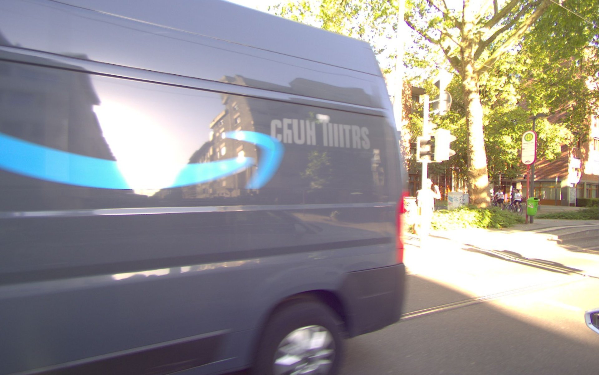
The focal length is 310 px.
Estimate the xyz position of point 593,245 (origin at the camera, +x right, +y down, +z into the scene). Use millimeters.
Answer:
(8715, 1593, 9174)

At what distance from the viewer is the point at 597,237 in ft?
34.5

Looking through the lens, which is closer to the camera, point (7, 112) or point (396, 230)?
point (7, 112)

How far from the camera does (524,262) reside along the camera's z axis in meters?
6.71

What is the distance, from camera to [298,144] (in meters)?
2.02

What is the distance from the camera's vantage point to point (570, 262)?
6.87m

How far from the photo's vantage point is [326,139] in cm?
215

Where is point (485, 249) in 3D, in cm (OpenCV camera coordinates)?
(468, 146, 783)

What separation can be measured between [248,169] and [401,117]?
1418 mm

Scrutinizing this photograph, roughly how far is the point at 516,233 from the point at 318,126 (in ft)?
34.8

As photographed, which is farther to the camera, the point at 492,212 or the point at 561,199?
the point at 561,199

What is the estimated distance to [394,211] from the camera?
244 centimetres

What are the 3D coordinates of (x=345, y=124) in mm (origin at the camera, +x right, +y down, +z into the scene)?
(316, -445, 2201)

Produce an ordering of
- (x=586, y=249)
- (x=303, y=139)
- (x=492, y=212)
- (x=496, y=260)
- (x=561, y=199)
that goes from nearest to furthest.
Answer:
(x=303, y=139)
(x=496, y=260)
(x=586, y=249)
(x=492, y=212)
(x=561, y=199)

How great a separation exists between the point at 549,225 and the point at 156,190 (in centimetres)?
1411

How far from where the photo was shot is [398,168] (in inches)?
97.2

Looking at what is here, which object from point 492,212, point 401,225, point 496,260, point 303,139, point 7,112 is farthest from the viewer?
point 492,212

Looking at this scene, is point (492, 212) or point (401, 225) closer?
point (401, 225)

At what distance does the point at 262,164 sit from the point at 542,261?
7601 mm

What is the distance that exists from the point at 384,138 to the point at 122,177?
1.79m

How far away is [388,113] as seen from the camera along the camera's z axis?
247 cm

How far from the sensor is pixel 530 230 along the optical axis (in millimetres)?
10475

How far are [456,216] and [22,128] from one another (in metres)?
13.1
